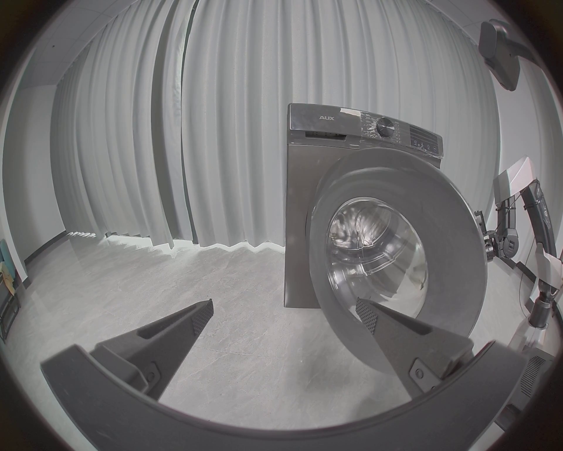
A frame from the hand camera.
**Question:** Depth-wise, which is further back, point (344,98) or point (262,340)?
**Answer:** point (344,98)

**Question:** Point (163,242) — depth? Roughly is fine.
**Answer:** 1116 millimeters

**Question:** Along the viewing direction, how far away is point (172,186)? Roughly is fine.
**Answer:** 1034 millimeters

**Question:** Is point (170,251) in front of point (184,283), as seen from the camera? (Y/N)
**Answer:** N

